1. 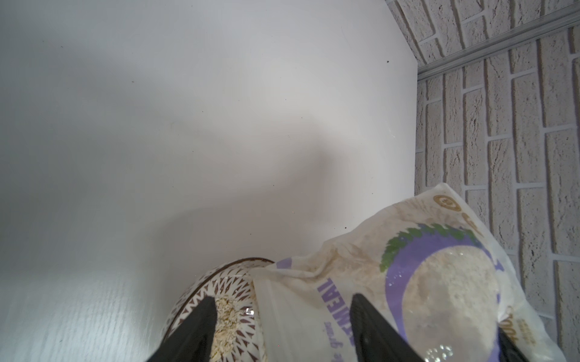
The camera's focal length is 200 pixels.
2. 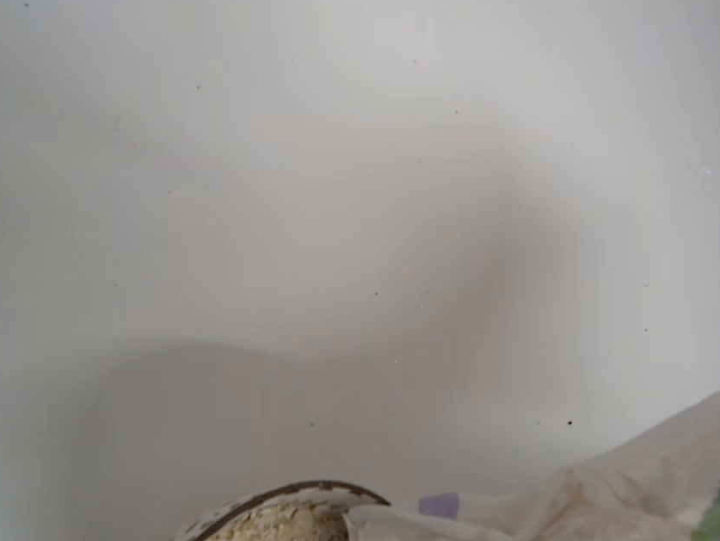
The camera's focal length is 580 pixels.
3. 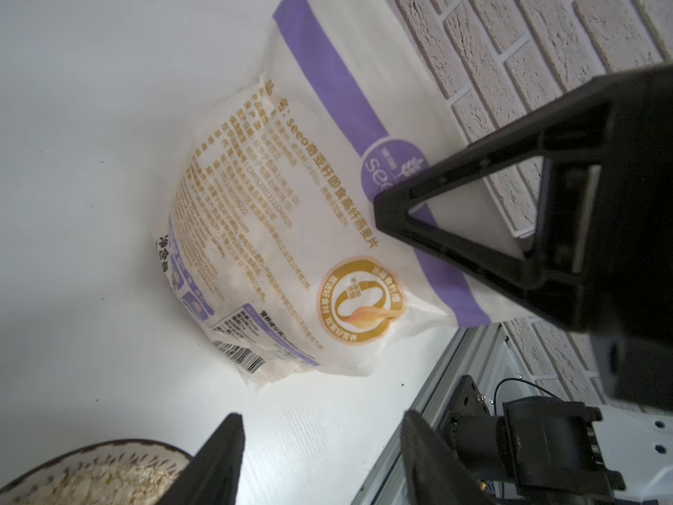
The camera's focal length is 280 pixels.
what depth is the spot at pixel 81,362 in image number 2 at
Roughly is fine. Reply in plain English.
Maybe 17 cm.

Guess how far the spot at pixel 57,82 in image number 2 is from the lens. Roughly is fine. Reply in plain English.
17 cm or so.

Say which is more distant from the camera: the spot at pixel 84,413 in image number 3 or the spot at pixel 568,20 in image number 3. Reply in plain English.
The spot at pixel 568,20 in image number 3 is the more distant one.

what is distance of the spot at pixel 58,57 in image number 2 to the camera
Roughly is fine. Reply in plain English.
17 cm or so.

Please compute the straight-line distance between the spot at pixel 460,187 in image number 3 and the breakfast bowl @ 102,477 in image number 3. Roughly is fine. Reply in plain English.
19 cm or so.

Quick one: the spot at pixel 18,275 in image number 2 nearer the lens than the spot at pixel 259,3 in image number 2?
yep

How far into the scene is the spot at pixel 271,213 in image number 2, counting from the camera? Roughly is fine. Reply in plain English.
Roughly 21 cm from the viewpoint.

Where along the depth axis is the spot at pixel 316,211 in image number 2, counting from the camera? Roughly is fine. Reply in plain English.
The depth is 22 cm.

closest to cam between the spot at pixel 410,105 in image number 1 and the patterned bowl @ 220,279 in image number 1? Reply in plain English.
Looks like the patterned bowl @ 220,279 in image number 1.

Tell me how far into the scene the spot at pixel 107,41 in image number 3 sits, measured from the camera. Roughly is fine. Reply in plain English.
Roughly 23 cm.

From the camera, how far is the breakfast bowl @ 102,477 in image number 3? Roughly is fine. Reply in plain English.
The camera is 12 cm from the breakfast bowl @ 102,477 in image number 3.

